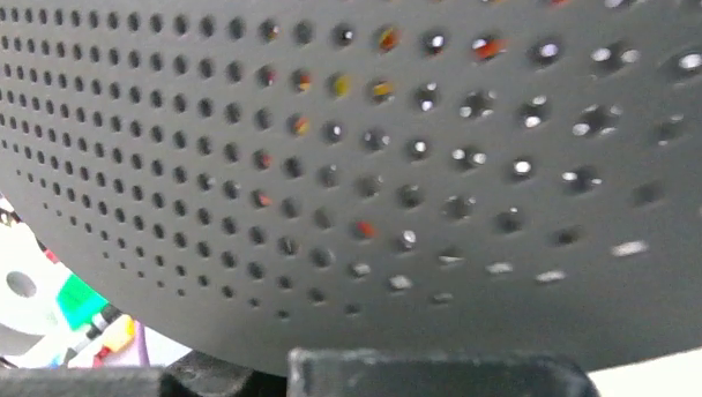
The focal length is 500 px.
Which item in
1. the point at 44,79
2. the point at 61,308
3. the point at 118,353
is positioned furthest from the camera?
the point at 61,308

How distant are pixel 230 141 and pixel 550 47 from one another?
0.037 m

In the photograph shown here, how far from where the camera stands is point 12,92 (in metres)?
0.077

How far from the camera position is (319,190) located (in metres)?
0.060

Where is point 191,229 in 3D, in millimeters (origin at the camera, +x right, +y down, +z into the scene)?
(-22, 4, 67)

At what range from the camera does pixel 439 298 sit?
6.3cm

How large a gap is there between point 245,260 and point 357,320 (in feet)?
0.056

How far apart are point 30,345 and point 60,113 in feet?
2.924

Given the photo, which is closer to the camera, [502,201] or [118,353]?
[502,201]

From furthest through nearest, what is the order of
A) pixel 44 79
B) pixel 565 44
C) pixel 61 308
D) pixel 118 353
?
1. pixel 61 308
2. pixel 118 353
3. pixel 44 79
4. pixel 565 44

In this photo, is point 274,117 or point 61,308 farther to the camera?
point 61,308

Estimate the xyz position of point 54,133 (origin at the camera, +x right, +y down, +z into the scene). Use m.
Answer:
(-0.046, -0.010, 0.075)

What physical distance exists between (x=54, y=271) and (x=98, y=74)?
37.13 inches

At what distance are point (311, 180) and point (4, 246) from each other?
965 millimetres

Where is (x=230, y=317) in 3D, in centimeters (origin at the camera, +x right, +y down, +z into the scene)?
(-1.7, 1.7, 7.1)

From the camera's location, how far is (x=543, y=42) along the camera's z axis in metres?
0.051

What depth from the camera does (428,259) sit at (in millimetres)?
61

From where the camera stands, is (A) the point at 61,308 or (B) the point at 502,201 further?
(A) the point at 61,308

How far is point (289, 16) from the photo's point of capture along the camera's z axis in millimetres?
56

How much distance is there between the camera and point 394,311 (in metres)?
0.065

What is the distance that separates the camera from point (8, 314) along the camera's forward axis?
2.481 ft

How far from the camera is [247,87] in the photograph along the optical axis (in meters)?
0.058
